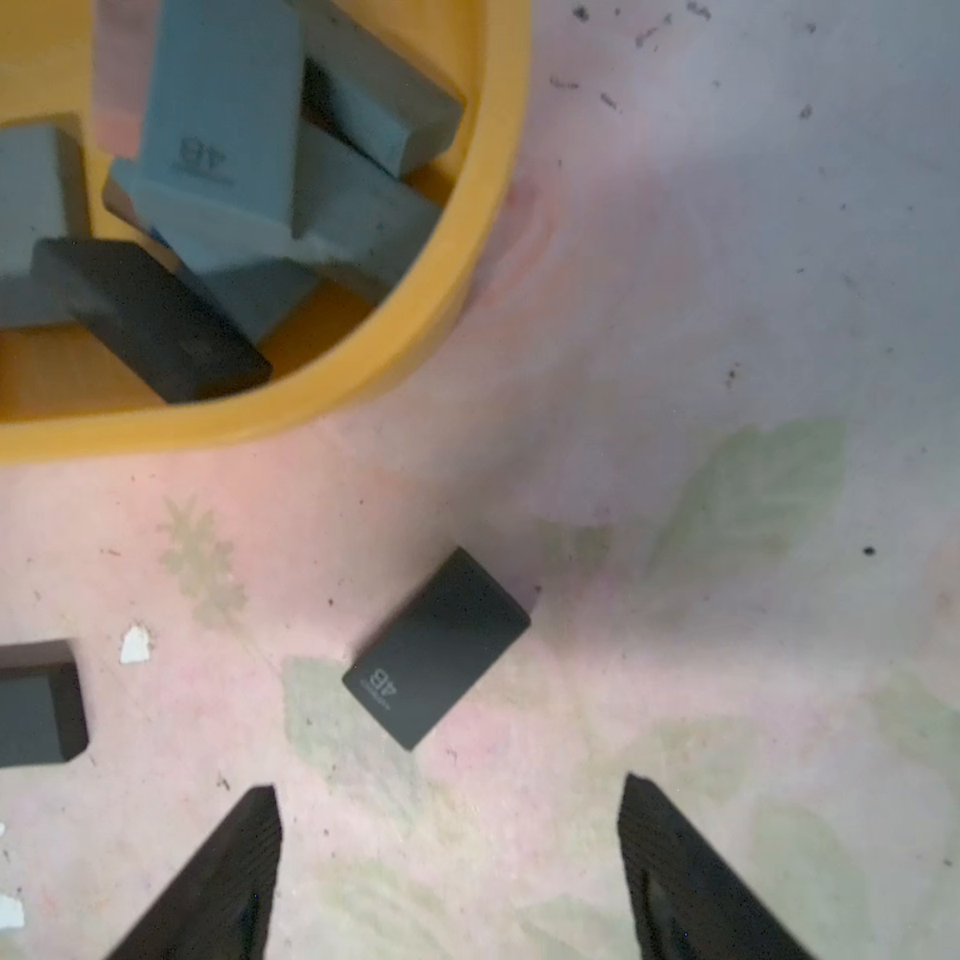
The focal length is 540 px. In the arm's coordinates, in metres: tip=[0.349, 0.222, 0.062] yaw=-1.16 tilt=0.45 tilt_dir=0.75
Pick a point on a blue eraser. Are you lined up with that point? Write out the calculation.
Blue eraser: at (224, 94)
Spot straight below the gripper: (464, 708)
Offset right in the image ≈ -0.038 m
Offset up in the image ≈ 0.116 m
Image right, in the arm's axes = (cos(yaw), sin(yaw)) = (cos(-1.16), sin(-1.16)) = (0.399, -0.917)
Image up, in the arm's axes = (-sin(yaw), cos(yaw)) = (0.917, 0.399)
Move = offset right × image right + offset up × image up = -0.038 × (0.399, -0.917) + 0.116 × (0.917, 0.399) = (0.091, 0.081) m
Target = tip + move = (0.349, 0.222) + (0.091, 0.081) = (0.440, 0.303) m
Length of the move = √(0.091² + 0.081²) = 0.122 m
Lined up (within 0.02 m)? 0.122 ≥ 0.02, so no
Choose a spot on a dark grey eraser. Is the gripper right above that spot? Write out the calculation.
Dark grey eraser: at (458, 625)
Spot straight below the gripper: (464, 708)
Offset right in the image ≈ -0.001 m
Offset up in the image ≈ 0.019 m
Image right, in the arm's axes = (cos(yaw), sin(yaw)) = (cos(-1.16), sin(-1.16)) = (0.399, -0.917)
Image up, in the arm's axes = (-sin(yaw), cos(yaw)) = (0.917, 0.399)
Move = offset right × image right + offset up × image up = -0.001 × (0.399, -0.917) + 0.019 × (0.917, 0.399) = (0.017, 0.008) m
Target = tip + move = (0.349, 0.222) + (0.017, 0.008) = (0.366, 0.230) m
Length of the move = √(0.017² + 0.008²) = 0.019 m
Lined up (within 0.02 m)? 0.019 < 0.02, so yes
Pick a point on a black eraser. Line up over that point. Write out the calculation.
Black eraser: at (170, 338)
Spot straight below the gripper: (464, 708)
Offset right in the image ≈ -0.059 m
Offset up in the image ≈ 0.080 m
Image right, in the arm's axes = (cos(yaw), sin(yaw)) = (cos(-1.16), sin(-1.16)) = (0.399, -0.917)
Image up, in the arm's axes = (-sin(yaw), cos(yaw)) = (0.917, 0.399)
Move = offset right × image right + offset up × image up = -0.059 × (0.399, -0.917) + 0.080 × (0.917, 0.399) = (0.050, 0.086) m
Target = tip + move = (0.349, 0.222) + (0.050, 0.086) = (0.399, 0.308) m
Length of the move = √(0.050² + 0.086²) = 0.099 m
Already lined up (within 0.02 m)? 0.099 ≥ 0.02, so no
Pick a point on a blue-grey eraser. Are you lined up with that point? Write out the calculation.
Blue-grey eraser: at (26, 162)
Spot straight below the gripper: (464, 708)
Offset right in the image ≈ -0.109 m
Offset up in the image ≈ 0.126 m
Image right, in the arm's axes = (cos(yaw), sin(yaw)) = (cos(-1.16), sin(-1.16)) = (0.399, -0.917)
Image up, in the arm's axes = (-sin(yaw), cos(yaw)) = (0.917, 0.399)
Move = offset right × image right + offset up × image up = -0.109 × (0.399, -0.917) + 0.126 × (0.917, 0.399) = (0.072, 0.150) m
Target = tip + move = (0.349, 0.222) + (0.072, 0.150) = (0.421, 0.372) m
Length of the move = √(0.072² + 0.150²) = 0.166 m
Lined up (within 0.02 m)? 0.166 ≥ 0.02, so no
